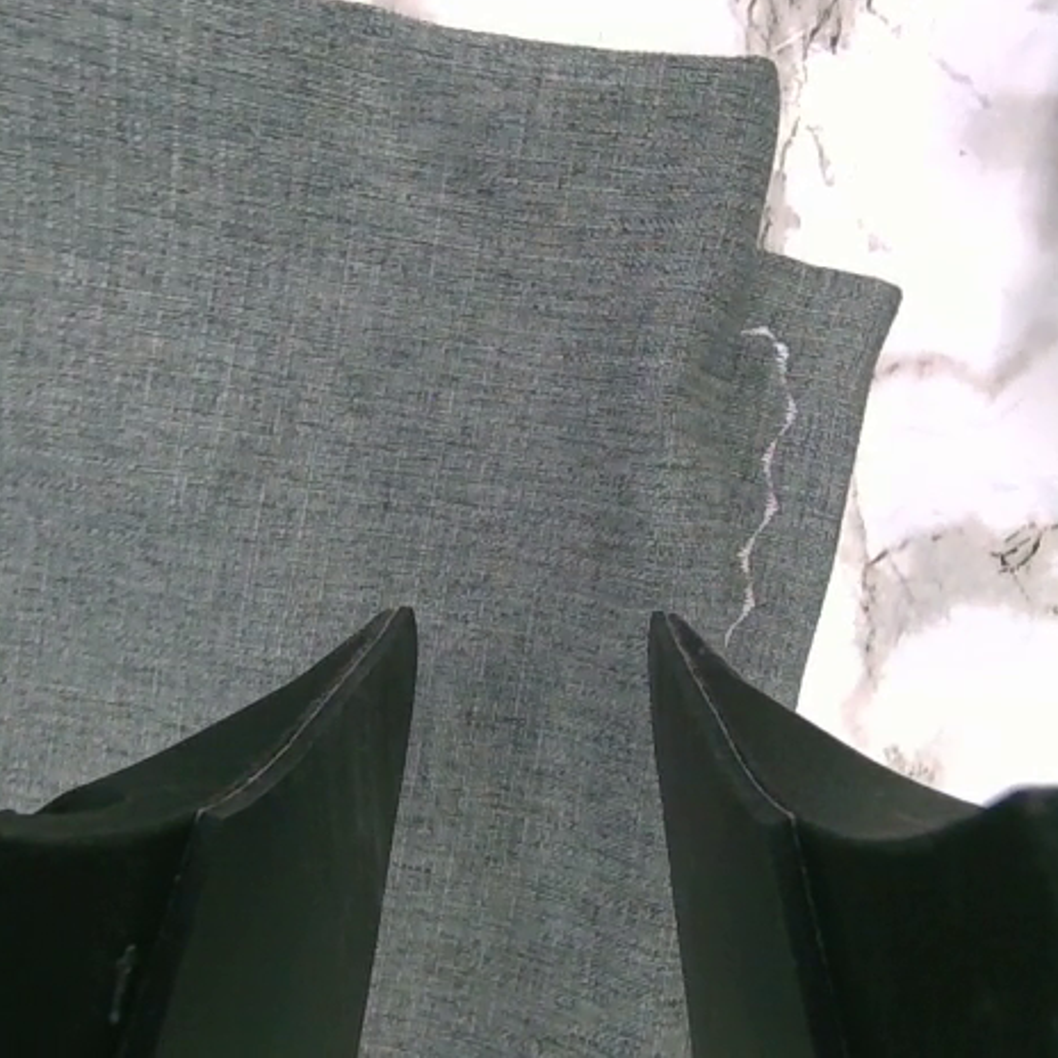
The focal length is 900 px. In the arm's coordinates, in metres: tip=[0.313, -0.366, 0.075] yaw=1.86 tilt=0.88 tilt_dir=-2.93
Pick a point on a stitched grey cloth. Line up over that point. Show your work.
Stitched grey cloth: at (272, 315)
Where the gripper would land: (522, 603)
Error right in the image ≈ -0.054 m
Error up in the image ≈ 0.063 m
Image right, in the arm's axes = (cos(yaw), sin(yaw)) = (cos(1.86), sin(1.86)) = (-0.285, 0.958)
Image up, in the arm's axes = (-sin(yaw), cos(yaw)) = (-0.958, -0.285)
Move = error right · image right + error up · image up = -0.054 · (-0.285, 0.958) + 0.063 · (-0.958, -0.285) = (-0.045, -0.070) m
Target = tip + move = (0.313, -0.366) + (-0.045, -0.070) = (0.268, -0.436) m
Distance to move = √((-0.045)² + (-0.070)²) = 0.083 m
Lined up before moving (within 0.02 m)? 0.083 ≥ 0.02, so no
